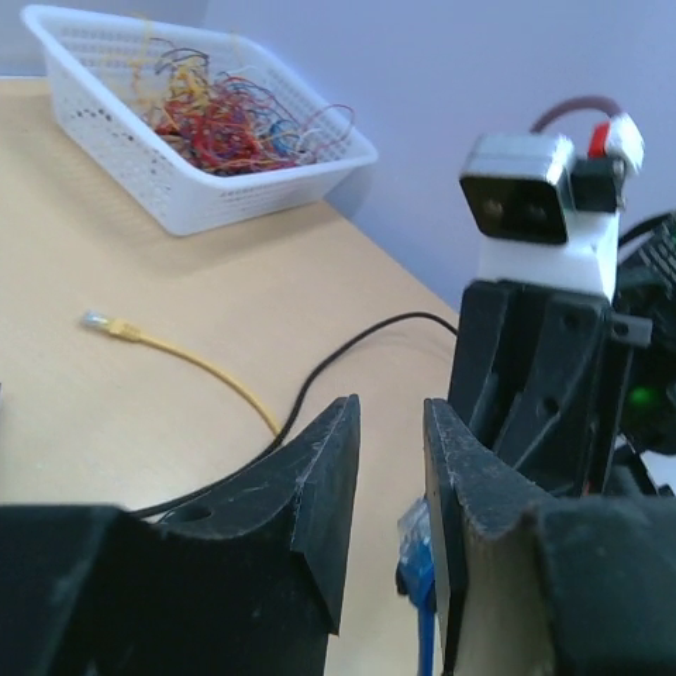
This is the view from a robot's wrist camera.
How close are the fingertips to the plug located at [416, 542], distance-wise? 56 mm.
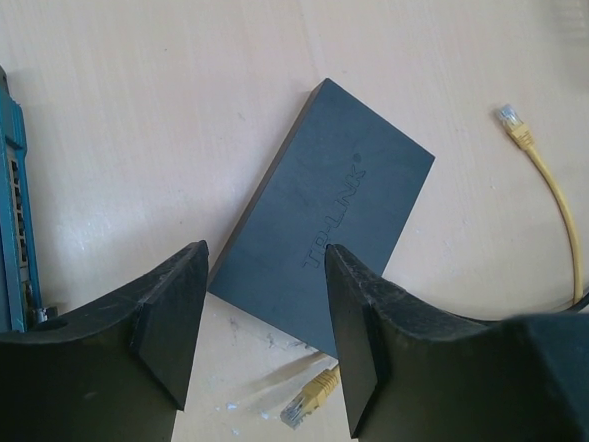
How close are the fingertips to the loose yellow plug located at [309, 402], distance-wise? 128 mm.
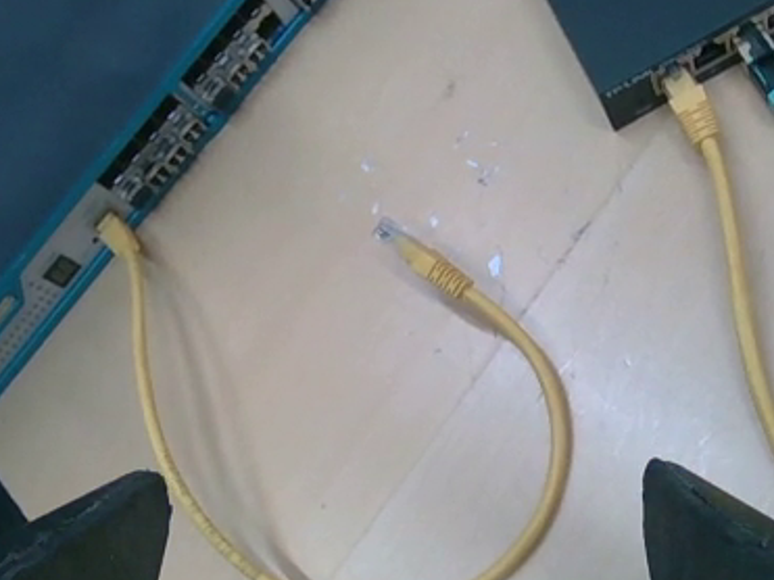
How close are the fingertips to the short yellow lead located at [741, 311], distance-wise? 175 mm.
